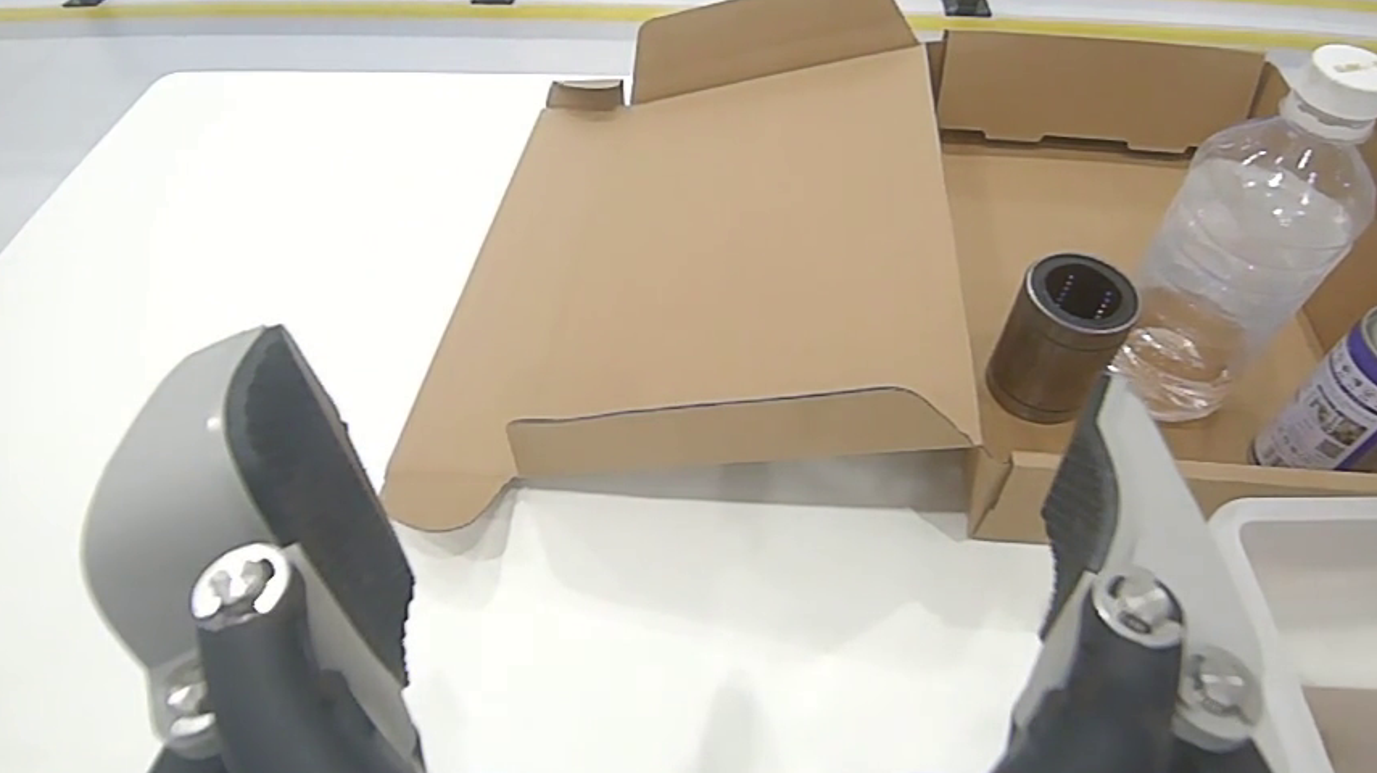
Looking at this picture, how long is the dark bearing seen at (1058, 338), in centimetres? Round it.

It's about 8 centimetres long.

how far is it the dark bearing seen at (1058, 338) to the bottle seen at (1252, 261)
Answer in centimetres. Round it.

~8 centimetres

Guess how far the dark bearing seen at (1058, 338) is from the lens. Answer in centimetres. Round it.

That's 34 centimetres.

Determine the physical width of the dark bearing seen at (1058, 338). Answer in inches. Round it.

I'd estimate 2 inches.

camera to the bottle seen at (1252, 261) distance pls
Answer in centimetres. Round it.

Approximately 30 centimetres.

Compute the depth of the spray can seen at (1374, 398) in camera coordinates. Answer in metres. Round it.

Depth: 0.29 metres.

